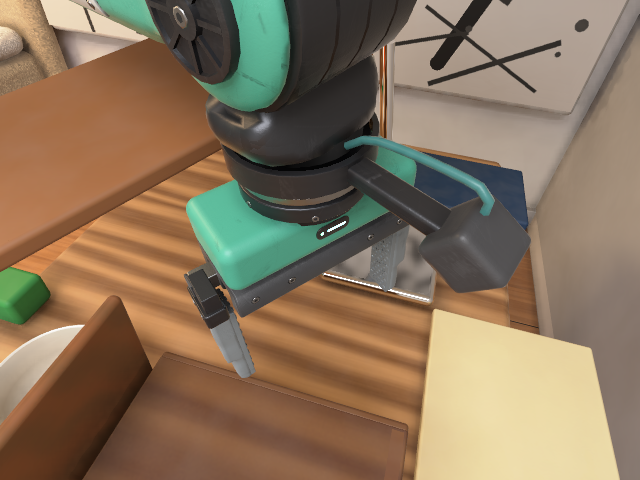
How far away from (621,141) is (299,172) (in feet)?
4.716

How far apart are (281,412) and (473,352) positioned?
351 mm

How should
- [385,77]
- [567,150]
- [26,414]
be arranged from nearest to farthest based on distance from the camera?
[26,414] → [385,77] → [567,150]

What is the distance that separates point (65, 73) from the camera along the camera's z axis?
354 millimetres

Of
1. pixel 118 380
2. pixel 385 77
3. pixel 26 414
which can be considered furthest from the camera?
pixel 385 77

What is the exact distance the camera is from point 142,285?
2.082 feet

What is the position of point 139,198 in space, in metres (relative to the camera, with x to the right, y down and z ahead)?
(-0.340, -0.078, 0.783)

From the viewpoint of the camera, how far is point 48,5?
69.11 inches

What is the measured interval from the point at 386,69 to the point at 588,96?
55.17 inches

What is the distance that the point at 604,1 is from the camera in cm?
123.6

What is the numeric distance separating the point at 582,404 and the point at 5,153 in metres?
0.647

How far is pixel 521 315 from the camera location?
1.559m

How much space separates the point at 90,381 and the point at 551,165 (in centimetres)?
187.3

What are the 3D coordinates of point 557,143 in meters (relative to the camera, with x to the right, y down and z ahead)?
(0.948, -0.385, 1.659)

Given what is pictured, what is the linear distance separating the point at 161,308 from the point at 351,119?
1.722ft

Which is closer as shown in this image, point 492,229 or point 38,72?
point 492,229

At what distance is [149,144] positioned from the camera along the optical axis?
0.922 ft

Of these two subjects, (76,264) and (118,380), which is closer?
(118,380)

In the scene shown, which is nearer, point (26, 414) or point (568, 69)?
point (26, 414)

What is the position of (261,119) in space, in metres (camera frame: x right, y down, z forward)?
(-0.020, -0.042, 0.145)

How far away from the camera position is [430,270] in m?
0.662

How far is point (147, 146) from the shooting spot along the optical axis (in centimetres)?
28.0

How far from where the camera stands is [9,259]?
0.233 m
